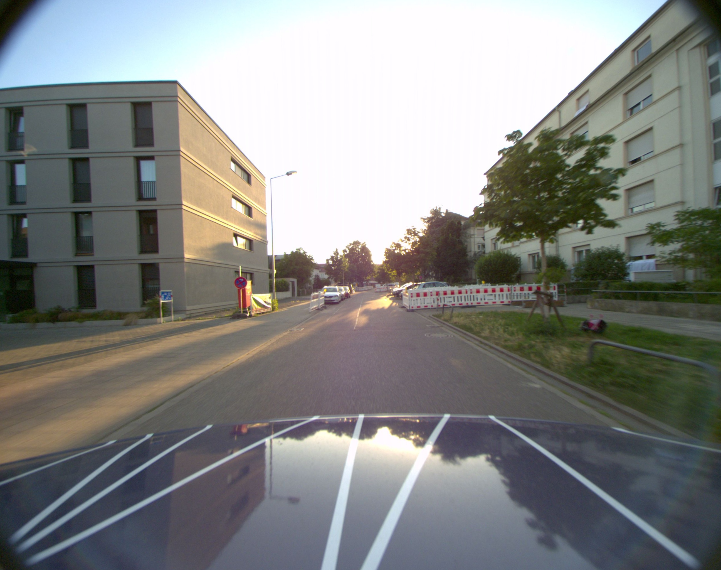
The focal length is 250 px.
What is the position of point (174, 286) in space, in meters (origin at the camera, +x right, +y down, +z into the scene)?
(-10.13, -0.05, 13.67)

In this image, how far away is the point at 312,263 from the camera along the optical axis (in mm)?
50545

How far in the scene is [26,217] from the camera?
48.3 ft

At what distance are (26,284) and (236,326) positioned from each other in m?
16.0

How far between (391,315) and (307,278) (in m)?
36.4

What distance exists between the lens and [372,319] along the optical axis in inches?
462

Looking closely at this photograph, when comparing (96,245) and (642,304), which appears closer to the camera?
(642,304)

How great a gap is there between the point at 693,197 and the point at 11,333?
109 feet

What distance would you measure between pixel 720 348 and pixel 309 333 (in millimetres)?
9655

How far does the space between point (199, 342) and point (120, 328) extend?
729cm

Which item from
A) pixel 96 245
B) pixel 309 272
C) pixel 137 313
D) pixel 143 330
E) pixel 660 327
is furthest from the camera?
pixel 309 272

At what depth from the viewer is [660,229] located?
1136cm

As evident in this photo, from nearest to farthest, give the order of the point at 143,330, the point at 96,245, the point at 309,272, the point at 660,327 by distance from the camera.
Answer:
the point at 660,327, the point at 143,330, the point at 96,245, the point at 309,272

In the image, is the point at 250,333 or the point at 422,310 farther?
the point at 422,310

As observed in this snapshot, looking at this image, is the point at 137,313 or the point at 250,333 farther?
the point at 137,313

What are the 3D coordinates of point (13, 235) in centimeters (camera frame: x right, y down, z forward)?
(-1913, -285, 1389)

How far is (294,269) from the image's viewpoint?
4568 centimetres

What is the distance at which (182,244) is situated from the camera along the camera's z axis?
13.7 metres

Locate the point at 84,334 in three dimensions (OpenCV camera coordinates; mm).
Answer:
(-11806, 1961, 10776)

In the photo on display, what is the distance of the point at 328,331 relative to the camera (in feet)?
30.1

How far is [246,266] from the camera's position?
20786mm

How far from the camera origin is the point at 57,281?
13742 mm

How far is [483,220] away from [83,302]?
1993 cm
